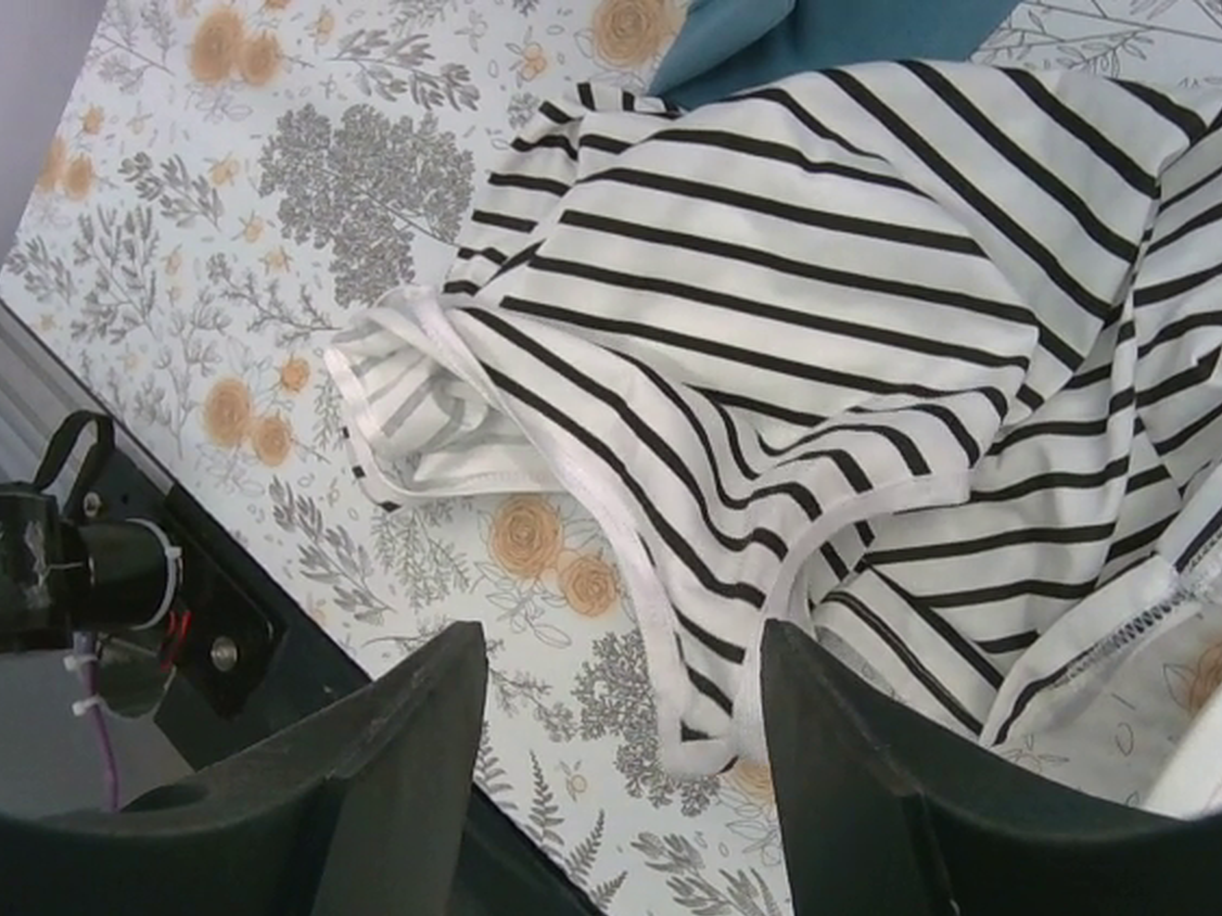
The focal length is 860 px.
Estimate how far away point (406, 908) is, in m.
0.10
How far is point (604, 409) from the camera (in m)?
0.30
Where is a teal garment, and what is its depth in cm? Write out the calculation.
Pixel: (739, 44)
Edges: (669, 54), (971, 54)
Apparent span = 971 - 669 = 302 px
Actual span ≈ 11.7 cm
Depth = focal length × actual span / apparent span = 860 × 11.7 / 302 = 33.3 cm
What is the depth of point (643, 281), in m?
0.32
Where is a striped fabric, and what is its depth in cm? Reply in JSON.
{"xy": [886, 363], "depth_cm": 30.1}
